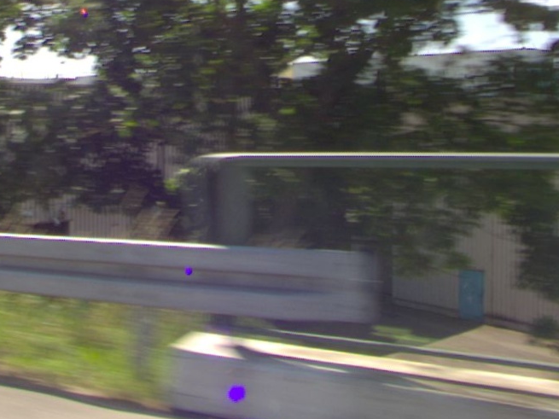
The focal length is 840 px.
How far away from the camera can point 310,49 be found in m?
11.2

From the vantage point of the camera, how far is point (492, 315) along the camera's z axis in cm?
3588

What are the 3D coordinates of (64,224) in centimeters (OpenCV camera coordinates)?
(-744, 53, 2838)

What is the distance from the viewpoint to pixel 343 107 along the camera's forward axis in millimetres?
8352

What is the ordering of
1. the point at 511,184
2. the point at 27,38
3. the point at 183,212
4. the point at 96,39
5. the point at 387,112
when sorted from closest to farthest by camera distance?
the point at 96,39 → the point at 387,112 → the point at 511,184 → the point at 183,212 → the point at 27,38

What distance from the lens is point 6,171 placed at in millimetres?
9833

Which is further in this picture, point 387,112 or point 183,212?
point 183,212

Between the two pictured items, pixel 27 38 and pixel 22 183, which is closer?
pixel 22 183

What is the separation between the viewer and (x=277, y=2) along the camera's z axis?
1085 cm

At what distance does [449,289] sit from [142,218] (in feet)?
94.7

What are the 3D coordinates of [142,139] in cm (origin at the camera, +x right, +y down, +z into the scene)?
(-161, -78, 969)

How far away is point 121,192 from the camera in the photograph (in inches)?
399

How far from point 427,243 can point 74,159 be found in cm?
462

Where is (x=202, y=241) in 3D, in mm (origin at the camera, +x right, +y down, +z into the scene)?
(-383, 147, 4103)

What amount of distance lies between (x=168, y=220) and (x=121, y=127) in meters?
1.21

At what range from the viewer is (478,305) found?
36.2 m

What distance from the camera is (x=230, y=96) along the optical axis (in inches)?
369

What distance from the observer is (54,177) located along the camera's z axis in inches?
413

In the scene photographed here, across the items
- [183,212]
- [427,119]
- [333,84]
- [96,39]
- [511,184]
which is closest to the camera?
[96,39]

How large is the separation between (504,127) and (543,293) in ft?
6.65

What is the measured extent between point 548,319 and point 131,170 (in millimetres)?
27453

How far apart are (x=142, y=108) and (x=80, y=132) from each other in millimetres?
743

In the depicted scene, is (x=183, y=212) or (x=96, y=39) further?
(x=183, y=212)
